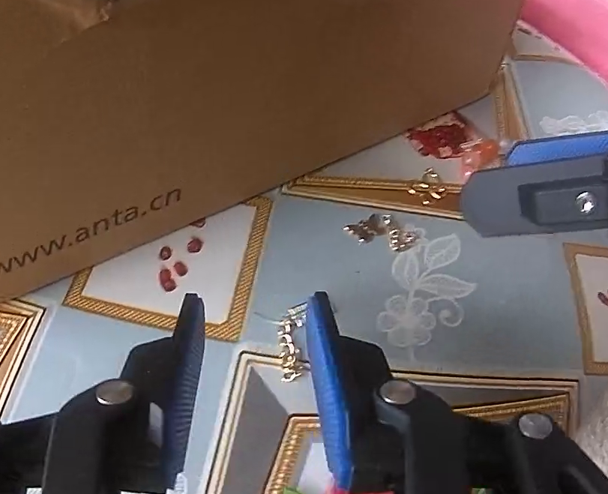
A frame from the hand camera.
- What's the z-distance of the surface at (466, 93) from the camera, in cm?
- Looks like 24.0 centimetres.
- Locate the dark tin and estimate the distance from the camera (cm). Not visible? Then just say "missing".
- missing
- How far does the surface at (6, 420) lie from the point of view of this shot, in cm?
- That's 12.5 centimetres.
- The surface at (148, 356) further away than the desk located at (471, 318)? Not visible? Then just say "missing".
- no
